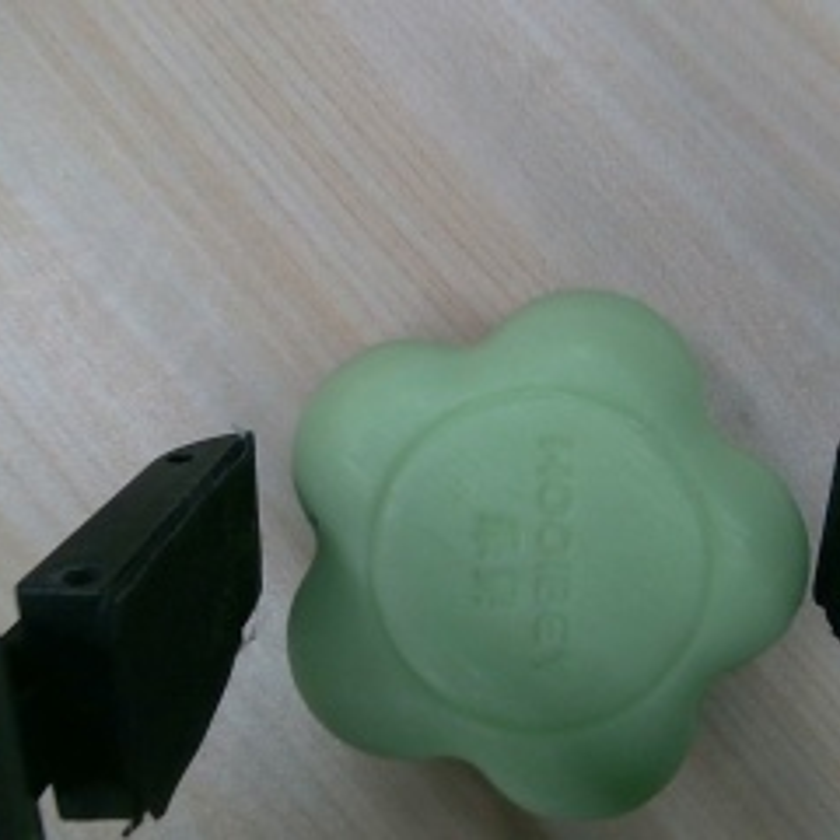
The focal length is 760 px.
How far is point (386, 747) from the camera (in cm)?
9.0
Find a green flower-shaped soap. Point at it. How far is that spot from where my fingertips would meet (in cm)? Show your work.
Where the fingertips would meet: pixel (524, 464), depth: about 11.2 cm
Green flower-shaped soap: pixel (540, 558), depth: about 8.7 cm
Forward = object depth - fingertip depth = 8.7 - 11.2 = -2.5 cm
Right of the fingertips: about 0.0 cm
Down from the fingertips: about 0.9 cm
Straight-line distance = sqrt(forward^2 + right^2 + down^2) = sqrt((-2.5)^2 + 0.0^2 + 0.9^2) = 2.7 cm
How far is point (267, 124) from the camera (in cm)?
12.3
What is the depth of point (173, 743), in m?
0.07
